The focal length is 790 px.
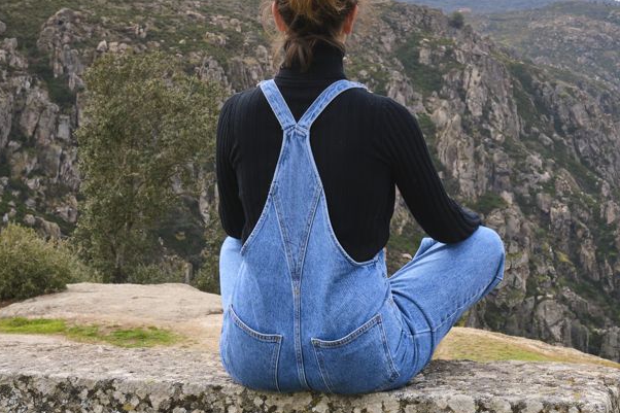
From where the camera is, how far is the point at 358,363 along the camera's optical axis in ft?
12.1

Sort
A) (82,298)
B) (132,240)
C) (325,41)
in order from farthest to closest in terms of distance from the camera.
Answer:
(132,240), (82,298), (325,41)

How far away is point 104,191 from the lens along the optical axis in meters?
31.4

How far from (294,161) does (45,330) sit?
14190 millimetres

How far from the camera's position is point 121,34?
81319 millimetres

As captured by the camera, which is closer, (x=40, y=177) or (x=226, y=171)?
(x=226, y=171)

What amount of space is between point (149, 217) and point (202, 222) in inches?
1321

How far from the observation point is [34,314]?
1810 cm

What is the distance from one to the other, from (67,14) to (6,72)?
412 inches

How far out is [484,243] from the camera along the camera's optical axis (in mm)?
4090

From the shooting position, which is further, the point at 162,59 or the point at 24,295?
the point at 162,59

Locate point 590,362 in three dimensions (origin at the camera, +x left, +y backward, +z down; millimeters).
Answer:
(-7493, -20643, 4152)

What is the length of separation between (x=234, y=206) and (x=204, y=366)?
0.98m

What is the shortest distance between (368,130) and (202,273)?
27690mm

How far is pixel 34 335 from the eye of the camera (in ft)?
52.0

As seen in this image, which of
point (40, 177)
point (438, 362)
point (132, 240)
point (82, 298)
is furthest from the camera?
point (40, 177)

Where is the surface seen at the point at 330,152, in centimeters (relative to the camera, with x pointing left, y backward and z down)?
(-10, -359, -24)

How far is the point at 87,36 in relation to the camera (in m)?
80.6

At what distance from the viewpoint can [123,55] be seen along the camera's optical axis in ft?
111

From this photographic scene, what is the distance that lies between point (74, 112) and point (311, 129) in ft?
241

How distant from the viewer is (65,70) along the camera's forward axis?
77075 mm

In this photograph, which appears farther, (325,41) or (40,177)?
(40,177)

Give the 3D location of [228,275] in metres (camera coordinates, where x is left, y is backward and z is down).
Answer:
(0.40, -4.16, 0.34)
